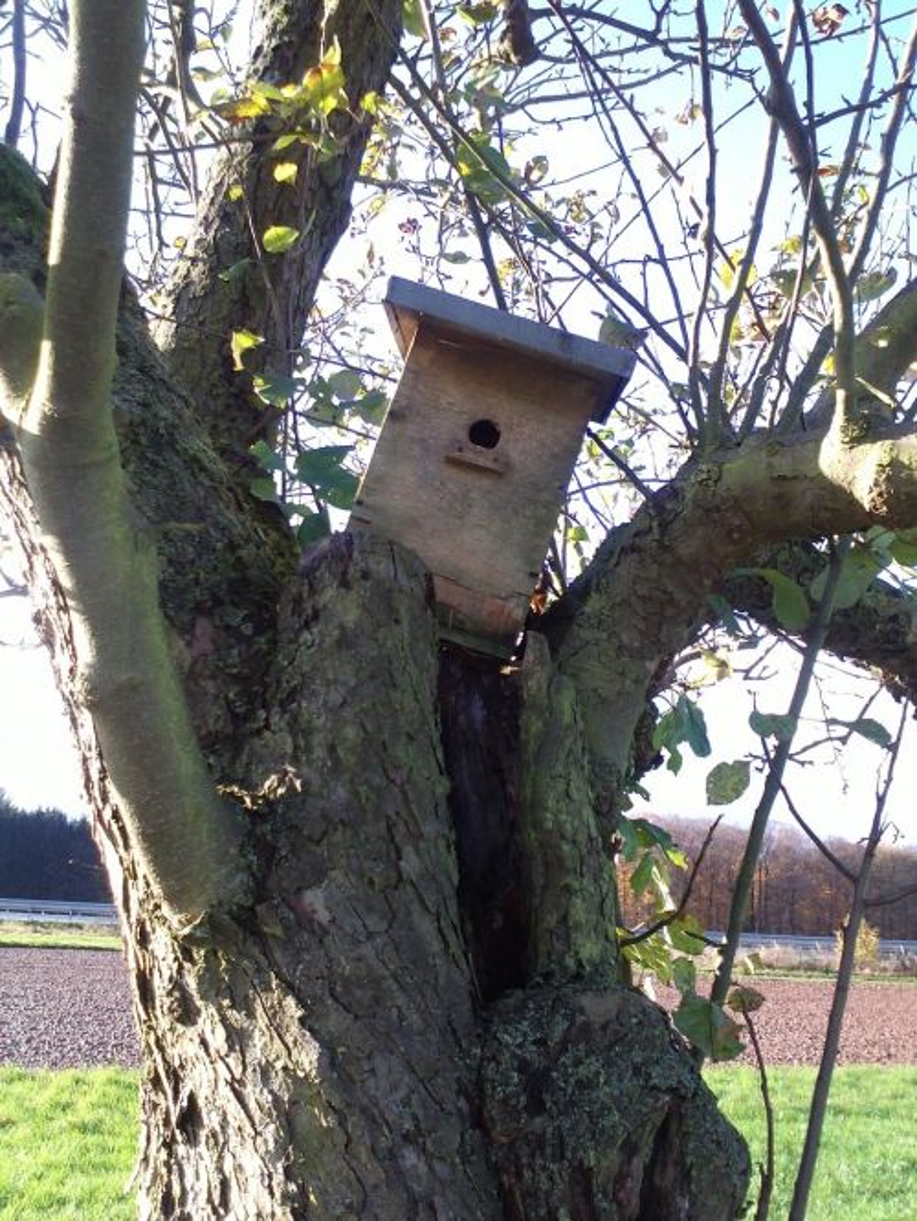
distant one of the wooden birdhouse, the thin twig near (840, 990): wooden birdhouse
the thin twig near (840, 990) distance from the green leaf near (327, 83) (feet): 2.8
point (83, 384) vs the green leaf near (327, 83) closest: point (83, 384)
